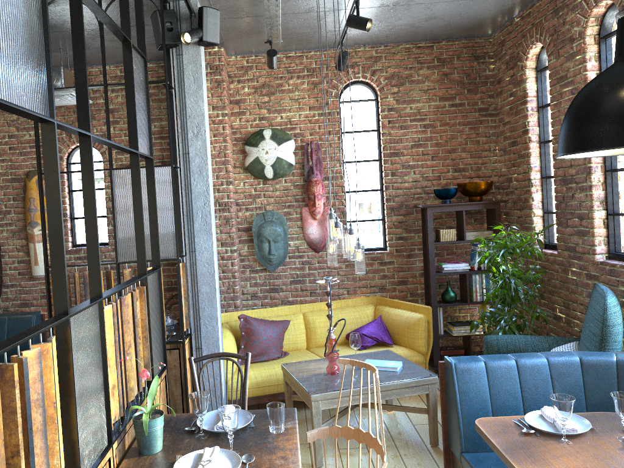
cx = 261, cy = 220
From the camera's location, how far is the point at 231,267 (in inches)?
205

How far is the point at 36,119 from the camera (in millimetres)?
1729

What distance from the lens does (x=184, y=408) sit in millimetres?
3814

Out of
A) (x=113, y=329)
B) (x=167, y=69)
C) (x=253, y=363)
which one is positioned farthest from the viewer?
(x=253, y=363)

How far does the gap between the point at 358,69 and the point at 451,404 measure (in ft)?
11.6

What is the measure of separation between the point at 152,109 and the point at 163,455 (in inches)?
156

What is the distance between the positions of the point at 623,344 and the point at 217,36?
3.50 meters

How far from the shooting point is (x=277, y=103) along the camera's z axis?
5498mm

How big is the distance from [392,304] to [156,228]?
2927mm

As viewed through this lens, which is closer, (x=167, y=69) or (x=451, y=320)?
(x=167, y=69)

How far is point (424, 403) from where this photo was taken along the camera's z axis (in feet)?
14.9

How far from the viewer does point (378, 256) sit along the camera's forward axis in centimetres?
550

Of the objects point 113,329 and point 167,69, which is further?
point 167,69

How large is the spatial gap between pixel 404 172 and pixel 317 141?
94 cm

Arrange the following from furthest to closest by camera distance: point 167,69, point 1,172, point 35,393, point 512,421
1. point 1,172
2. point 167,69
3. point 512,421
4. point 35,393

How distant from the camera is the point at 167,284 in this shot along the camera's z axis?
5589mm

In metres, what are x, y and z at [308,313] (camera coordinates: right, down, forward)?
(0.47, 0.91, 5.24)

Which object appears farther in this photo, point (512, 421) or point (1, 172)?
point (1, 172)

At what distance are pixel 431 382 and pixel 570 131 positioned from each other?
2.39 metres

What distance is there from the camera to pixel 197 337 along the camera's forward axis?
406 centimetres

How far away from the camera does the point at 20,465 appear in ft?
4.76

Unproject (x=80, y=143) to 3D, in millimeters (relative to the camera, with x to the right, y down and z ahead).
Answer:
(-726, -307, 2153)

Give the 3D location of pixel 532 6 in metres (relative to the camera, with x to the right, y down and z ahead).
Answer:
(2.28, -1.80, 4.53)
